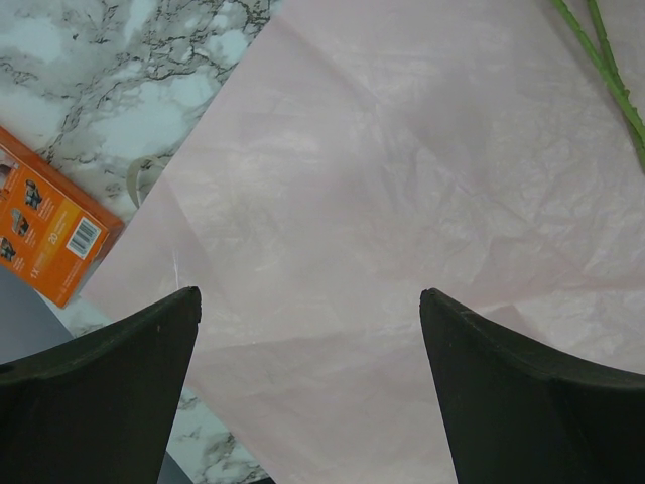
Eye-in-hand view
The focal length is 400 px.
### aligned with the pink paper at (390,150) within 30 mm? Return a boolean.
false

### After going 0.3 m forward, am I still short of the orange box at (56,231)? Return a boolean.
false

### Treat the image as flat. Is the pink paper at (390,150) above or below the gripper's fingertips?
above

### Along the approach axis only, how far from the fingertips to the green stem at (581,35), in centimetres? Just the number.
17.7

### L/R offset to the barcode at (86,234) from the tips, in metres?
left 0.189

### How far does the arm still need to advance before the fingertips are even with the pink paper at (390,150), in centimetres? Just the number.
15.8

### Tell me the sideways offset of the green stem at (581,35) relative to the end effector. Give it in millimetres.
right 167

